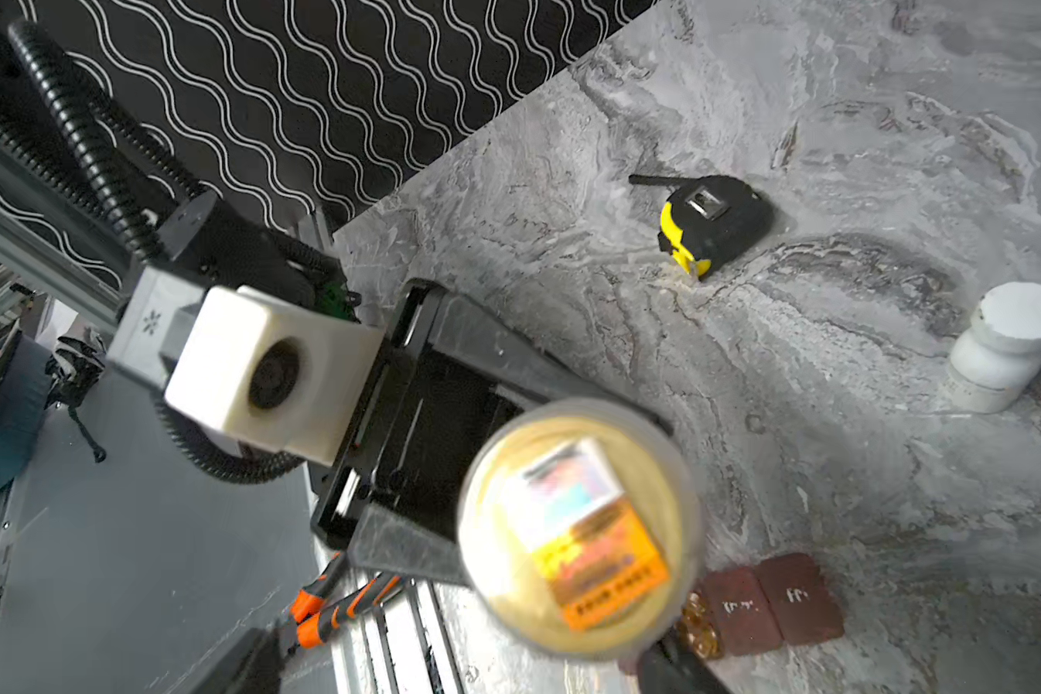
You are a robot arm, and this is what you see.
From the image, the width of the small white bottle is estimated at 38 mm.
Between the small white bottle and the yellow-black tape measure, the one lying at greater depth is the yellow-black tape measure.
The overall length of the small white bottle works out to 72 mm.
